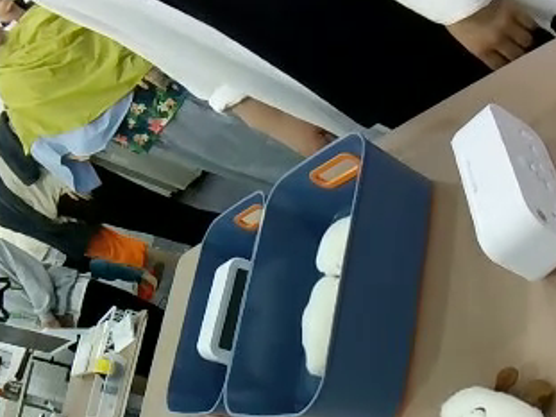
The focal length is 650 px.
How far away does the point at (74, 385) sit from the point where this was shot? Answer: About 253.6 cm from the camera.
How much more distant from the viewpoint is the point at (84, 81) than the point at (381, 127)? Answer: Approximately 133.8 cm.
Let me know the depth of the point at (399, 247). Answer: 59.4 cm from the camera.
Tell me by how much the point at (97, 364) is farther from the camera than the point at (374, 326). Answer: About 177.6 cm further away.
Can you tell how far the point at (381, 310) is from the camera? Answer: Its depth is about 56.3 cm.
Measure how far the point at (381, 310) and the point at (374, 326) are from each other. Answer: It's about 1.8 cm.
